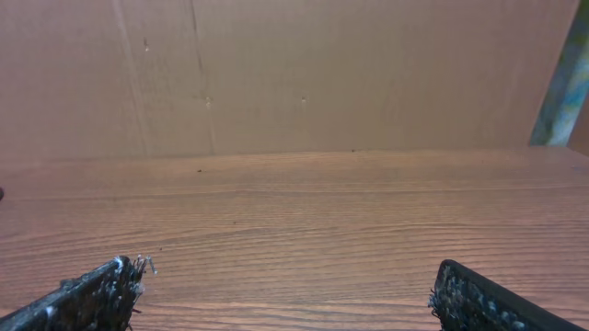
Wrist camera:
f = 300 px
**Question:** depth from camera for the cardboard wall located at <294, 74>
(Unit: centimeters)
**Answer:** 57.6

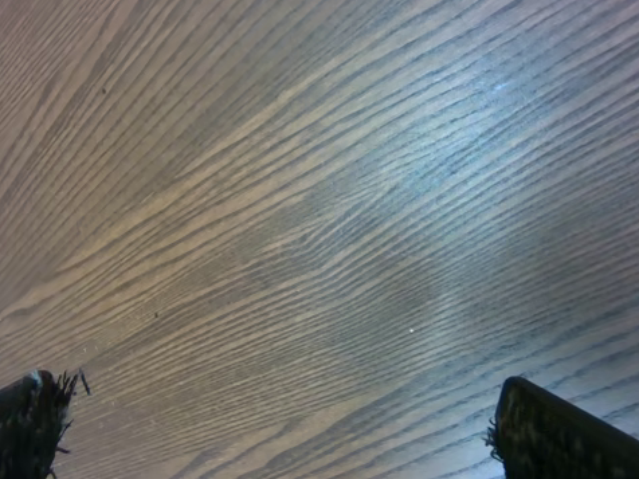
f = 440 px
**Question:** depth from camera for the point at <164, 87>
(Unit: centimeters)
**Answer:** 26.3

